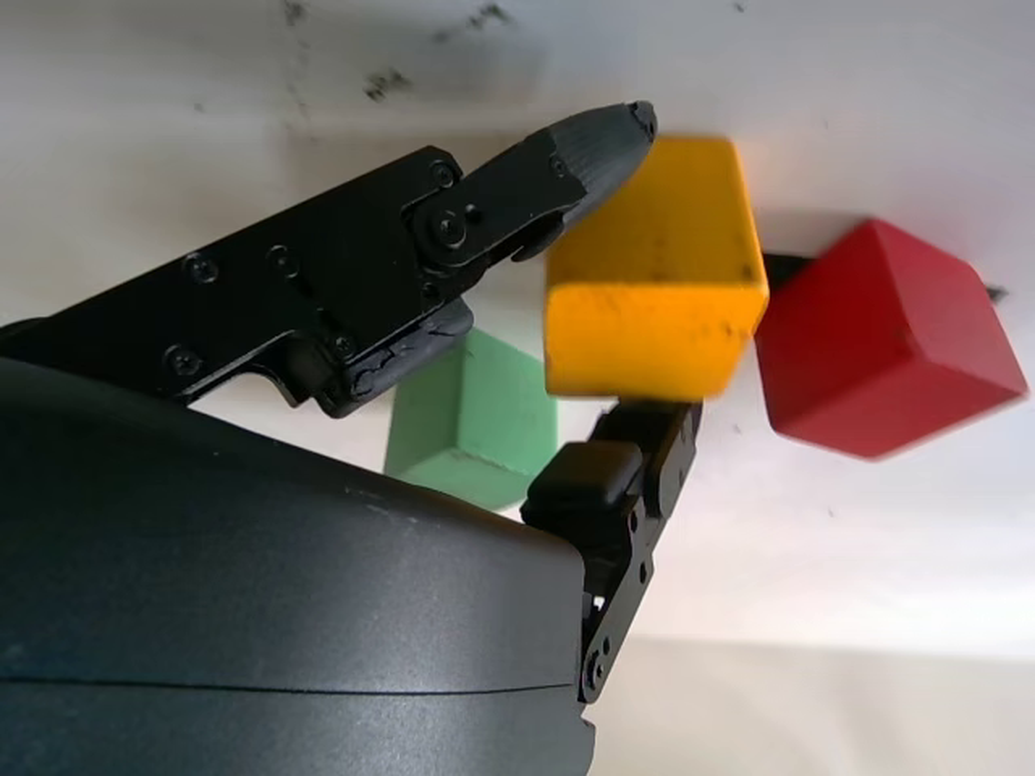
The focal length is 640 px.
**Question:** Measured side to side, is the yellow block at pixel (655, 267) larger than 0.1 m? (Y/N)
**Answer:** N.

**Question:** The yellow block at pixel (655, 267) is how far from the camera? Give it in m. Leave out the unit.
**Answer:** 0.140

